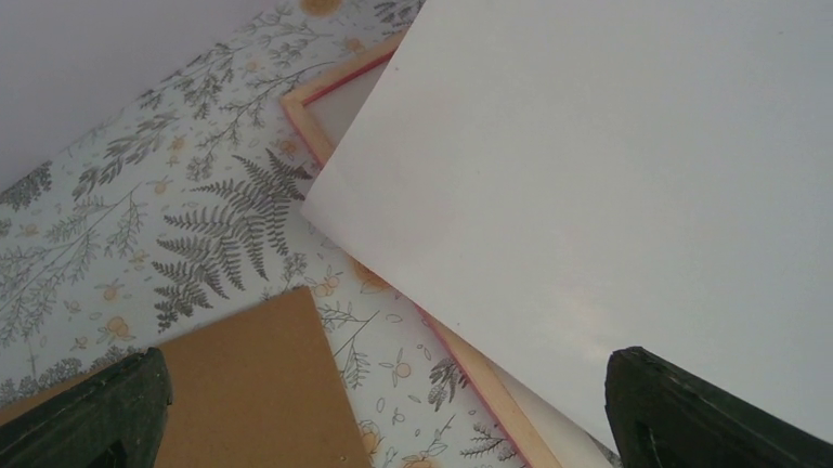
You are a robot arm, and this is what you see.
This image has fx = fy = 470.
Laterally, the white sheet located at (575, 180) lies away from the gripper tips by 104 millimetres to the right.
The forward distance from the fingertips along the gripper's axis to the white sheet located at (575, 180) is 165 millimetres.
